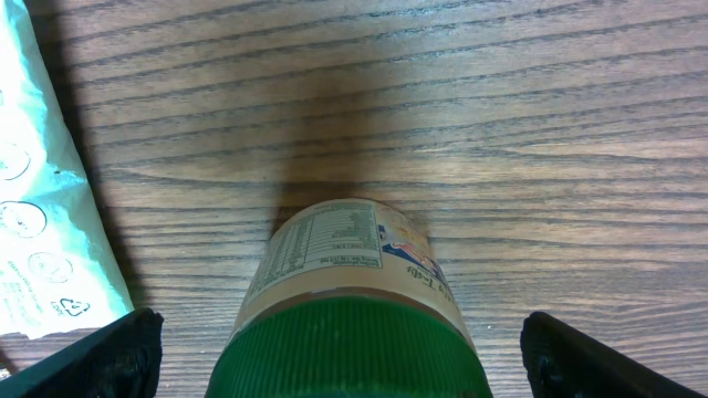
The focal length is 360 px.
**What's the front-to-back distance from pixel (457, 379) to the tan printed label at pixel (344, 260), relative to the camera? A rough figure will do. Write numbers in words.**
two centimetres

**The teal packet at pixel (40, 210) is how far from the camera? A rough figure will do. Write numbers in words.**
eleven centimetres

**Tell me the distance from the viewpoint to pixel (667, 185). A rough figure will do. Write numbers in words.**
thirteen centimetres

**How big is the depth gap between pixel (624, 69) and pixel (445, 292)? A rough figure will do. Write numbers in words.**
three centimetres

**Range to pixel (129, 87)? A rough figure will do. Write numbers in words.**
twelve centimetres

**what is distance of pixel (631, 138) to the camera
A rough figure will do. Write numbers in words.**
thirteen centimetres

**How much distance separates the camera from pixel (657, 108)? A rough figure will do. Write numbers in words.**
twelve centimetres

